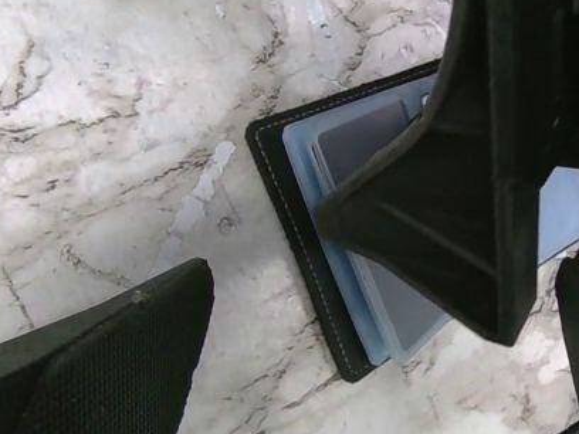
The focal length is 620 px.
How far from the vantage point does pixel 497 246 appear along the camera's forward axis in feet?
0.455

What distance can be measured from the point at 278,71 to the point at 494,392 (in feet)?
0.550

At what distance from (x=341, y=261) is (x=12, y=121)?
112mm

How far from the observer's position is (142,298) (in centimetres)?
12.0

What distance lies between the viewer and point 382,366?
24.7 cm

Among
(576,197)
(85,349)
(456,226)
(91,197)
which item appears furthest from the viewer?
(576,197)

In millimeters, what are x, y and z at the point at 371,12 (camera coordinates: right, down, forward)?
(33, -83, 244)

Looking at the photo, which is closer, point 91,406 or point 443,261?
point 91,406

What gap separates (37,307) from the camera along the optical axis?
0.667 feet

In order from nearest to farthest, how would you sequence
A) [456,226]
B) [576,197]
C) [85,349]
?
[85,349] < [456,226] < [576,197]

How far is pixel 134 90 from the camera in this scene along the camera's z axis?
0.212m

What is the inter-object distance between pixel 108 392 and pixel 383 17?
0.620 ft

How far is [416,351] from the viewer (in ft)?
0.770

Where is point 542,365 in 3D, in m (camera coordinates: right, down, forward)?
(0.120, 0.071, 0.278)

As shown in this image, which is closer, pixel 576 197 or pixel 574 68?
pixel 574 68

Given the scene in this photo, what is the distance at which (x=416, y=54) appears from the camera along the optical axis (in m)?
0.251

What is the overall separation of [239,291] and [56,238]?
2.36 inches

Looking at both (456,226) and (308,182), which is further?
(308,182)

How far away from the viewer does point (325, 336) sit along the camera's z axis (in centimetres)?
23.4

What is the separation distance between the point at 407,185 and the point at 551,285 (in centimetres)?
15.3

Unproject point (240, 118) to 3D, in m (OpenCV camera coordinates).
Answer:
(-0.016, -0.035, 0.225)

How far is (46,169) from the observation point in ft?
0.668
